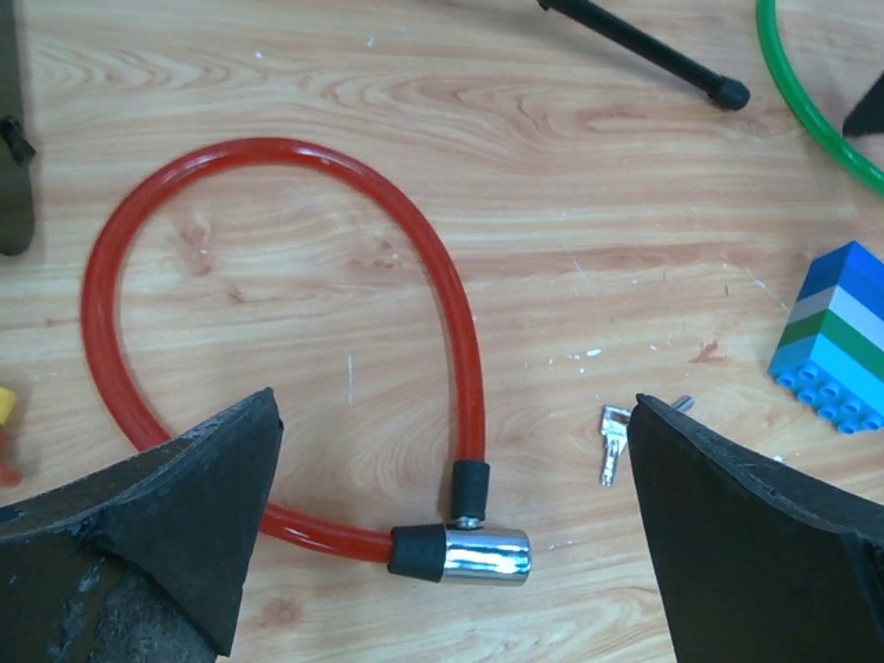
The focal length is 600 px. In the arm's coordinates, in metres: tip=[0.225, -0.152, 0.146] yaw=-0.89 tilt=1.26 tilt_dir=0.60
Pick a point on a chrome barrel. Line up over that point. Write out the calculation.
Chrome barrel: pixel (481, 557)
Spot straight below the gripper: (374, 474)
Error right in the picture ≈ 0.045 m
Error up in the picture ≈ -0.035 m
Picture right, in the arm's axes = (cos(yaw), sin(yaw)) = (cos(-0.89), sin(-0.89)) = (0.629, -0.777)
Picture up, in the arm's axes = (-sin(yaw), cos(yaw)) = (0.777, 0.629)
Move = error right × picture right + error up × picture up = 0.045 × (0.629, -0.777) + (-0.035) × (0.777, 0.629) = (0.001, -0.057) m
Goal = tip + move = (0.225, -0.152) + (0.001, -0.057) = (0.226, -0.209) m
Distance to move = √(0.001² + (-0.057)²) = 0.057 m
Already lined up (within 0.02 m)? 0.057 ≥ 0.02, so no
